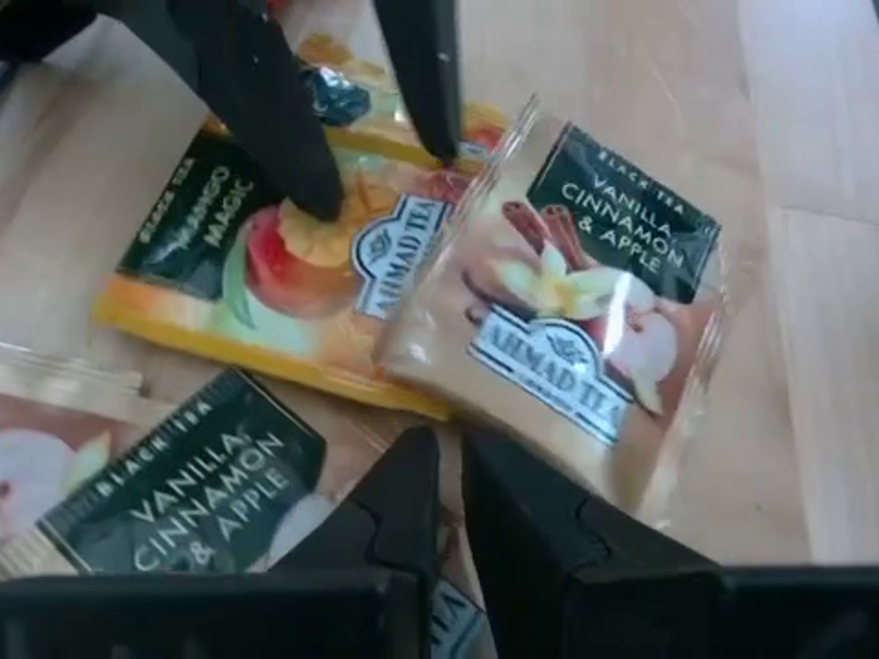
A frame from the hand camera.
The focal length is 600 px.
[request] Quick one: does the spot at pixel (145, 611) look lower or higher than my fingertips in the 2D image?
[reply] lower
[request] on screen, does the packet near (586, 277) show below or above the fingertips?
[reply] above
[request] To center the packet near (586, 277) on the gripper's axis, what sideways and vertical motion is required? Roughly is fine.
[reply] right 1 inch; up 1 inch
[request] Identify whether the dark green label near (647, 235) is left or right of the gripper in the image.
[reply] right
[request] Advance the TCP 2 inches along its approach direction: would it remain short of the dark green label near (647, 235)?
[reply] no
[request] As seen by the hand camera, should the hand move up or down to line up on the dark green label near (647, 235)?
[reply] up
